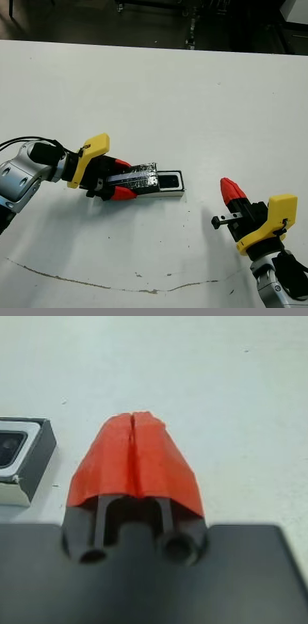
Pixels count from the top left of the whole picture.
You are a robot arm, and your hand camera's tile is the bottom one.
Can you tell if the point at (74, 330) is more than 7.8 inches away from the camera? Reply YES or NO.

YES

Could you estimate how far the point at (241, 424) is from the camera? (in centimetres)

19.7 centimetres

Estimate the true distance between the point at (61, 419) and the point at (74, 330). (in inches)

5.5 inches

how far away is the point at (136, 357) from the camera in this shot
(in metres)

0.259 metres

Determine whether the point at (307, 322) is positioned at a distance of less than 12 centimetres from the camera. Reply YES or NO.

NO

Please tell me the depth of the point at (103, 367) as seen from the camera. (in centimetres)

25.1 centimetres

